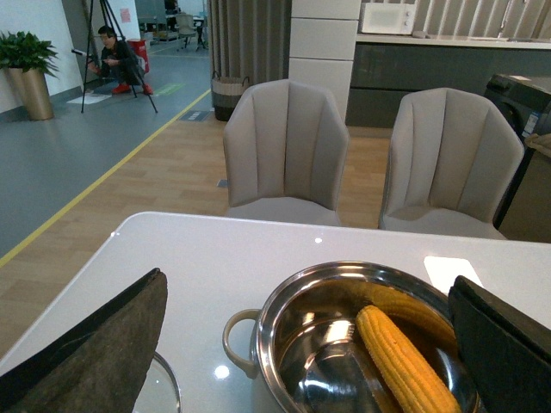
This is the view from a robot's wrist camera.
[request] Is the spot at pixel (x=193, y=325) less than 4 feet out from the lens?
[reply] yes
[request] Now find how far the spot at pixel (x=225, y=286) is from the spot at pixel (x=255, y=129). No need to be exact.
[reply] 3 feet
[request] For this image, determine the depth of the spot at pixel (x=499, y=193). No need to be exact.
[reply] 4 feet
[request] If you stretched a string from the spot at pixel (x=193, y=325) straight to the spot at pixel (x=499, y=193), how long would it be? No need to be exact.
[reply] 4 feet
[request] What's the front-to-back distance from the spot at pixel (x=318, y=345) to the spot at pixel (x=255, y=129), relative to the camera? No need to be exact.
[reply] 3 feet
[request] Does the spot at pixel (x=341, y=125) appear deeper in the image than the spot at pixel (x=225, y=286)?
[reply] yes
